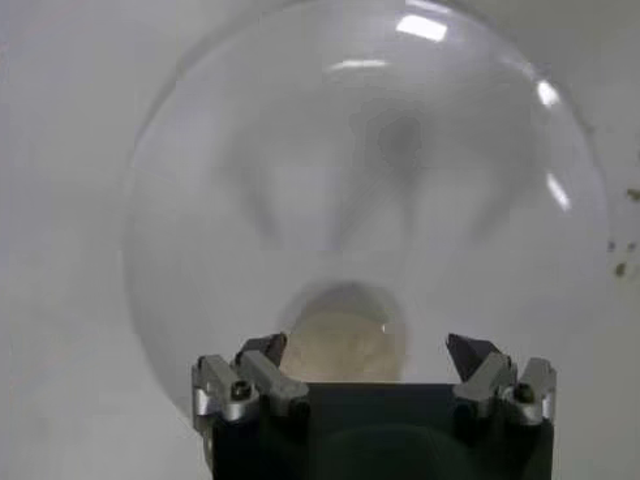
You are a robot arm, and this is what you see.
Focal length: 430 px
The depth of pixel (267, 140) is 11.2in.
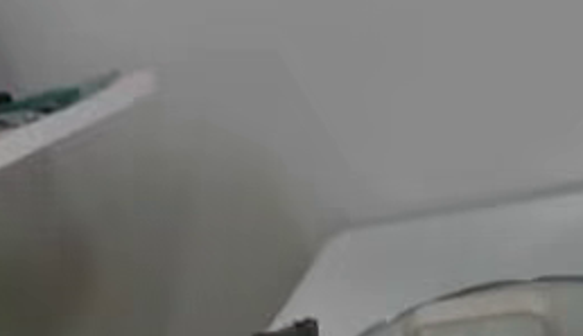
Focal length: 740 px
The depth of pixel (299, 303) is 25.2in.
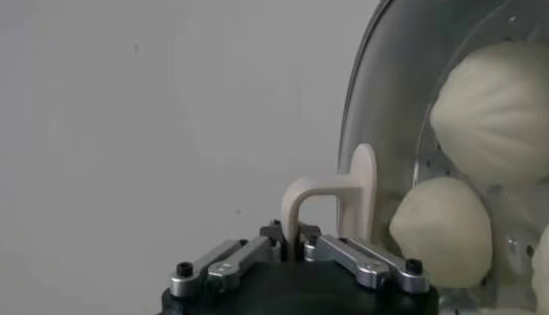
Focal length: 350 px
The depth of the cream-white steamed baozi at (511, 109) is 6.1in.
